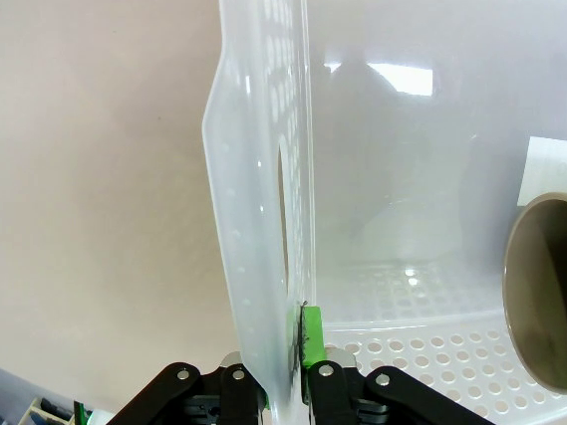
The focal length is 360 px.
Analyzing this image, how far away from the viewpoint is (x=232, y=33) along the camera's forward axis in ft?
0.215

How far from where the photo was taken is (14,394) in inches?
95.67

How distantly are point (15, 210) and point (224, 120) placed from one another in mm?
236

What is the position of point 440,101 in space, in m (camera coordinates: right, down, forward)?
(0.075, -0.054, 0.156)

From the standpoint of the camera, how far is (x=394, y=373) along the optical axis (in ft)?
0.314

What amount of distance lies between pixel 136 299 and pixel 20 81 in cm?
16.5

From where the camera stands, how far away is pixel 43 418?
2.256 metres

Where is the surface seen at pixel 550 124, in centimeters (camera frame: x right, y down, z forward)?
(14.3, -4.8, 15.3)

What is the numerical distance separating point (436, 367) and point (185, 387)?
15.1 cm

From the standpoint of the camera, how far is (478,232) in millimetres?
185

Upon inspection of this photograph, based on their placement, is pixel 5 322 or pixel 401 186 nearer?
pixel 401 186

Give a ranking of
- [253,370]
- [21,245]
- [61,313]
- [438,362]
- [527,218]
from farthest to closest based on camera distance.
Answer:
[61,313] → [21,245] → [438,362] → [527,218] → [253,370]

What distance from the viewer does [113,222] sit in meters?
0.204

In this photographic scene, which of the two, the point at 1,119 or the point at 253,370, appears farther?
the point at 1,119

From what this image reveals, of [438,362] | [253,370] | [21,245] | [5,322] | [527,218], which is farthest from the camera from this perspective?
[5,322]

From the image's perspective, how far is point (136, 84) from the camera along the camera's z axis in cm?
16.3

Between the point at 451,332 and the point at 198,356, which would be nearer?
the point at 451,332

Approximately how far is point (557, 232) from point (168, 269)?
0.767 ft

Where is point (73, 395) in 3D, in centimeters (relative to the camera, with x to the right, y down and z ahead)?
(-24.5, 21.1, 33.0)

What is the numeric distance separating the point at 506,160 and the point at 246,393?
16.8cm

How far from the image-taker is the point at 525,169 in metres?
0.167

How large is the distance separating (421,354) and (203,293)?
0.452 ft

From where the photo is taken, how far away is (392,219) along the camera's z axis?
186mm
